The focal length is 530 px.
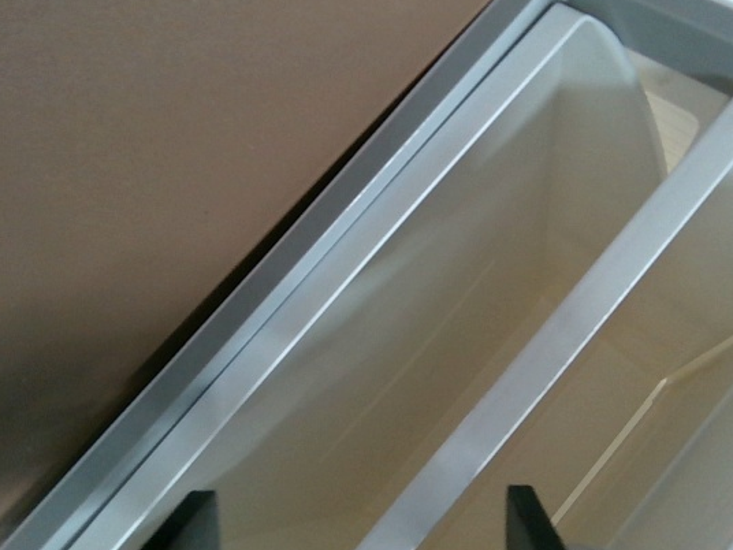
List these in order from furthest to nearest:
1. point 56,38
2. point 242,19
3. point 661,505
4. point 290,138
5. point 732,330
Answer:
point 732,330 > point 661,505 > point 290,138 > point 242,19 > point 56,38

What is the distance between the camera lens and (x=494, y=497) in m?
0.42

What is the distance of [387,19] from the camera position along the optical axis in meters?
0.15

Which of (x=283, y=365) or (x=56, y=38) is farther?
(x=283, y=365)

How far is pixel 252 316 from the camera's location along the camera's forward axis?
15.8 centimetres

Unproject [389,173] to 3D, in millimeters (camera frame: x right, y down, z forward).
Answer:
(7, -31, 163)

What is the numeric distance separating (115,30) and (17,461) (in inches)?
4.73

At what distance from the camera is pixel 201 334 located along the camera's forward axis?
161mm

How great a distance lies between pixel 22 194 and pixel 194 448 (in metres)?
0.09

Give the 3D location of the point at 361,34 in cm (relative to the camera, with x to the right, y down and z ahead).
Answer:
(-0.1, -6.4, 14.4)

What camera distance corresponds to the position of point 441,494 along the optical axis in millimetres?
133

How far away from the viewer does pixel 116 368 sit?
15.6cm

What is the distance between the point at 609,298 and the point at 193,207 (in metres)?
0.11

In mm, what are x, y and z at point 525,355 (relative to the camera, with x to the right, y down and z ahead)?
(43, 22, 139)

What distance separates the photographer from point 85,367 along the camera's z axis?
0.479ft

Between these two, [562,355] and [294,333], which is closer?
[562,355]

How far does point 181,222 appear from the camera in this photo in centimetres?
14.0

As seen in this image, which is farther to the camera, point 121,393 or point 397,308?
point 397,308

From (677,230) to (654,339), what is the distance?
0.833ft

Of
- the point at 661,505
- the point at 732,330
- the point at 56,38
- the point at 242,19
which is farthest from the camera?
the point at 732,330

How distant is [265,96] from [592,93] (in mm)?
120

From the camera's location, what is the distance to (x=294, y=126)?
0.484 feet

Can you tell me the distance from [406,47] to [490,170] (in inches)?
2.01
